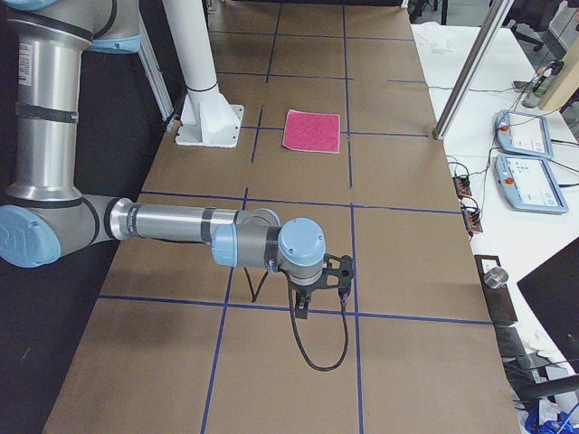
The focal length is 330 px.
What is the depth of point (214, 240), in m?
0.571
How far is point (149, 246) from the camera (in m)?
1.135
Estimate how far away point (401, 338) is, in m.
0.963
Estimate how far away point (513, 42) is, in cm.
208.5
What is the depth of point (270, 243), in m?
0.558
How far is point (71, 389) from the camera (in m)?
0.891
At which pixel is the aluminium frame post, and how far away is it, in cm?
(494, 14), 102.5 cm
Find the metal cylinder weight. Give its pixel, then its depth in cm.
(495, 278), 108.1 cm
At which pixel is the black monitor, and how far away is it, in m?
(551, 290), 0.885 m
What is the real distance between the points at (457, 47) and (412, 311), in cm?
180.5
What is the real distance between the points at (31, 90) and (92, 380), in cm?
75.2
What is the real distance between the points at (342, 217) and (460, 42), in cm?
163.8
